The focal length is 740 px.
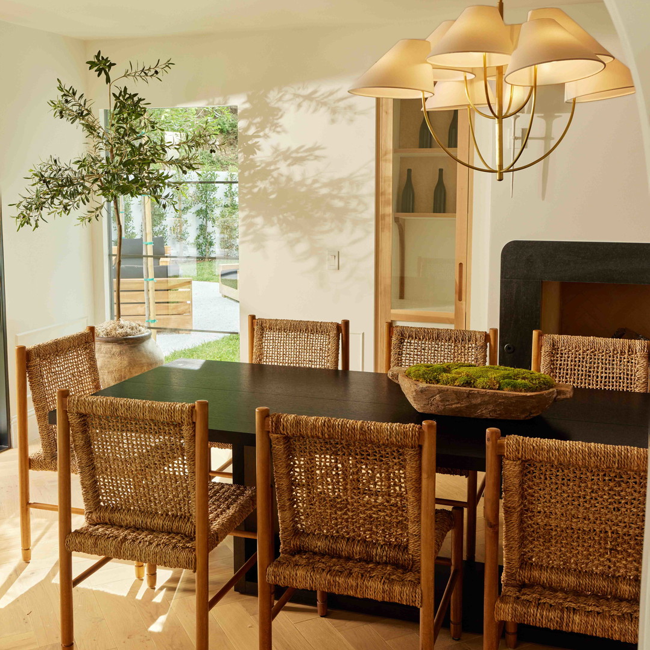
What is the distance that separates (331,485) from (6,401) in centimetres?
320

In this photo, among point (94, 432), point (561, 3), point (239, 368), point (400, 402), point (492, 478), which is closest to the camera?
point (492, 478)

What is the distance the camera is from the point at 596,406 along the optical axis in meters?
2.62

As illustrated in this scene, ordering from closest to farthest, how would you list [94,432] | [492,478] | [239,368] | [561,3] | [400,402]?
[492,478]
[94,432]
[400,402]
[239,368]
[561,3]

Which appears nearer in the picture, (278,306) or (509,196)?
(509,196)

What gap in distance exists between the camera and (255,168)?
16.1 feet

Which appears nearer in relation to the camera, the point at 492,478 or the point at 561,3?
the point at 492,478

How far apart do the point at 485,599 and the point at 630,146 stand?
294 cm

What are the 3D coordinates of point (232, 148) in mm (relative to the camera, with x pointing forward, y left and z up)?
(5023, 631, 1207)

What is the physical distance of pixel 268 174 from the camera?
4895 mm

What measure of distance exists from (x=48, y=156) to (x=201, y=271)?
4.16ft

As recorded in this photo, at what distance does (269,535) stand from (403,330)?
56.4 inches

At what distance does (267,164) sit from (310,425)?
3.25 meters

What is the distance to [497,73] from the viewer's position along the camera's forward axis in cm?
232

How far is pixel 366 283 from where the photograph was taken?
479cm

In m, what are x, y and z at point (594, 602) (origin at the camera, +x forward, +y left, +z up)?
(1.82, -0.66, -0.68)

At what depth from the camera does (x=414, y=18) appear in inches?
170

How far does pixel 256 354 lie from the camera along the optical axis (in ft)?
11.8

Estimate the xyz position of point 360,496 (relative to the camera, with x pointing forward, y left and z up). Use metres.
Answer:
(1.99, -0.10, -0.46)

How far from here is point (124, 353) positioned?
181 inches

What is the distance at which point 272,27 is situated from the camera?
4.61m

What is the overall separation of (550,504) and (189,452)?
991 mm

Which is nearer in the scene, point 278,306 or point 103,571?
point 103,571
